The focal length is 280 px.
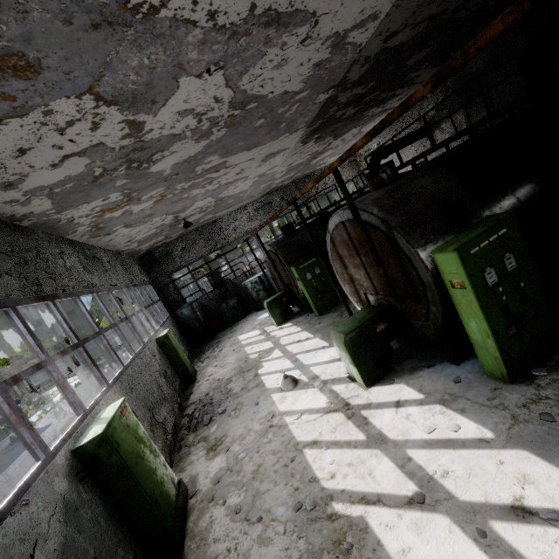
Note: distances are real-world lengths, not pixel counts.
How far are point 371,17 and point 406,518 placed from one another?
8.73m

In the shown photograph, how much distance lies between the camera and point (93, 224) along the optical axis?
875cm

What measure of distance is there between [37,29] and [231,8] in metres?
2.37

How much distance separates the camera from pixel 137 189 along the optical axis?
796 cm

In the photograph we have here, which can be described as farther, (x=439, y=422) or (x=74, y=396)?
(x=74, y=396)

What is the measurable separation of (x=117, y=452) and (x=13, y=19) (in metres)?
5.60

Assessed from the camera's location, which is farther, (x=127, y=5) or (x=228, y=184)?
(x=228, y=184)

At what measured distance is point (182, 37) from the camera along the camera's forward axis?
3.88 meters

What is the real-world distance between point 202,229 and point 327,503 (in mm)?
17791

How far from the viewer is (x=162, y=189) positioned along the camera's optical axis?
8.95 meters

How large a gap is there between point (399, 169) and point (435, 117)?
1110 centimetres

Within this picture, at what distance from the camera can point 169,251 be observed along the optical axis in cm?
1891

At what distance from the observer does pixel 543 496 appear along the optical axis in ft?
10.1

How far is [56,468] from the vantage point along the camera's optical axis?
3.88 m

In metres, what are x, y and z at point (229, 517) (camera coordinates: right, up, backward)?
(-0.87, -4.14, -4.86)

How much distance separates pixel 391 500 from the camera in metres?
3.81

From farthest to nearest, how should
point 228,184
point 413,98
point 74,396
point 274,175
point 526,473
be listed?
1. point 274,175
2. point 228,184
3. point 74,396
4. point 526,473
5. point 413,98

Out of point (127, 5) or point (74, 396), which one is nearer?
point (127, 5)

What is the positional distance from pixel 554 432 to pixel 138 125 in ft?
26.4

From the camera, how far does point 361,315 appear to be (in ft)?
21.6

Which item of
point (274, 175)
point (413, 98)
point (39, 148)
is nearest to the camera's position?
point (413, 98)

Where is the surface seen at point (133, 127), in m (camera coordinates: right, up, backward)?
(-2.73, 2.84, -5.21)

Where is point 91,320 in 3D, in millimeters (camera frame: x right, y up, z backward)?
(-5001, -1079, -7426)
